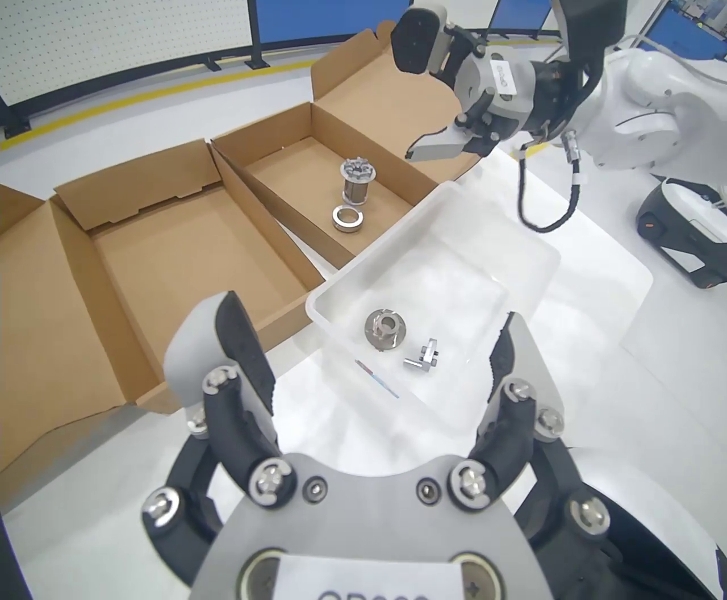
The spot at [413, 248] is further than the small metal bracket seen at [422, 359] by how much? Around 91 millimetres, I think.
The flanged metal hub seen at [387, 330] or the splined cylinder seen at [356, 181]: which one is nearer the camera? It looks like the flanged metal hub is nearer.
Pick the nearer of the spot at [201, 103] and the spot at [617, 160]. The spot at [617, 160].
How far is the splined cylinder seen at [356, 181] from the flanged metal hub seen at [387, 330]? Close to 244 millimetres.
